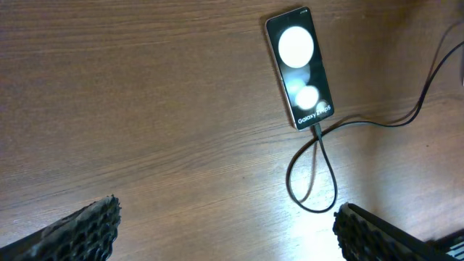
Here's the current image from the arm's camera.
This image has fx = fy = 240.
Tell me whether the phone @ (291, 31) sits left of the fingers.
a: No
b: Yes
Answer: a
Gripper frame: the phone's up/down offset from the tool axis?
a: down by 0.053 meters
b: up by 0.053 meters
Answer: b
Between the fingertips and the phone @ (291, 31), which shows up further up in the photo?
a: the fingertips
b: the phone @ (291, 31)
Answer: b
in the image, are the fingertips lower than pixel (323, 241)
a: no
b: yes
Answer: a
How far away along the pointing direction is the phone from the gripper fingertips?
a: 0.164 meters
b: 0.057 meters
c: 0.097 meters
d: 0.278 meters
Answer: d
